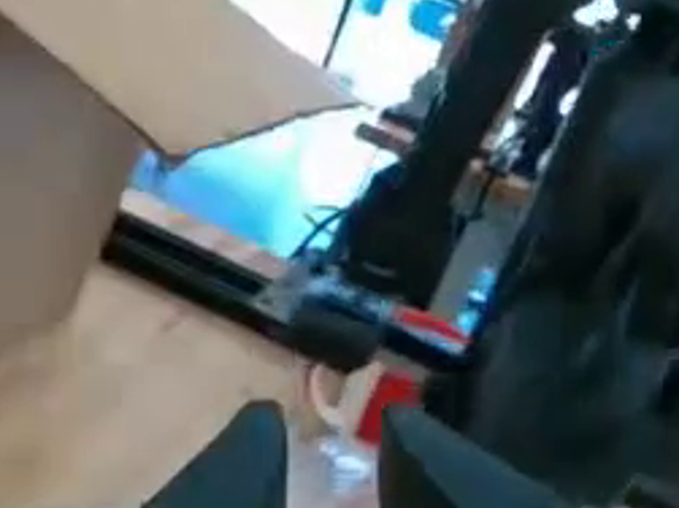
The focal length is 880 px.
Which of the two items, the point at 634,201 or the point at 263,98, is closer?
the point at 634,201

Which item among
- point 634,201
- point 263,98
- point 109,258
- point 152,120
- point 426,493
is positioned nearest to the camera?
point 426,493

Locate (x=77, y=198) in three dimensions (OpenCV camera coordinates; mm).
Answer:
(-175, -37, 571)

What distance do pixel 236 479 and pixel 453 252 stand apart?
60.1cm

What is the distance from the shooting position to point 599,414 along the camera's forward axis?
10.77 inches

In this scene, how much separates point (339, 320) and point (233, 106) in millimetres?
127

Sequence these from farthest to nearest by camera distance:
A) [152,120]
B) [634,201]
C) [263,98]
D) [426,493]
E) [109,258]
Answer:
[109,258] > [263,98] > [152,120] > [634,201] > [426,493]

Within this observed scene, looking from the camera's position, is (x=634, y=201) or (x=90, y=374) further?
(x=90, y=374)

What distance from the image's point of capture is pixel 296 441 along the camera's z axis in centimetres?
63.2

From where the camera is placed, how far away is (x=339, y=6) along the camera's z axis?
4.385 metres

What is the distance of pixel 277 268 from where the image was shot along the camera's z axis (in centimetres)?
86.6

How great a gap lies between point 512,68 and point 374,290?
0.708 feet

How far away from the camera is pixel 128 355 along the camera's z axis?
2.128ft

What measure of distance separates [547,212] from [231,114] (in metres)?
0.158

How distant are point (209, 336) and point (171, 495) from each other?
0.656 meters

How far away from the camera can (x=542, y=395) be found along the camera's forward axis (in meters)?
0.280

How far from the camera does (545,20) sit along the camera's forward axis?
0.548 metres

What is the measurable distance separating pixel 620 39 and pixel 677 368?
0.103m

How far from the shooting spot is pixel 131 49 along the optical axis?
38.4 cm

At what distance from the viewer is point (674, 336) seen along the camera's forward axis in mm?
258

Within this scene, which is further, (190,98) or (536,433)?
(190,98)

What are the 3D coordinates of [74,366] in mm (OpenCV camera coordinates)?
(-191, 81, 611)

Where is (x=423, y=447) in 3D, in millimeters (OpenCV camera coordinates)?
(9, 20, 92)
